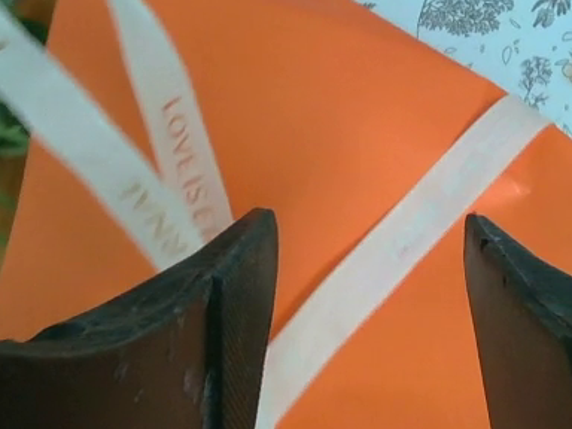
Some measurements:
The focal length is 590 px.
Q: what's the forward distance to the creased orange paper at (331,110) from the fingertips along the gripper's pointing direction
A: 105 millimetres or so.
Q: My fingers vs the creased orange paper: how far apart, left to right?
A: It comes to 17 millimetres to the left.
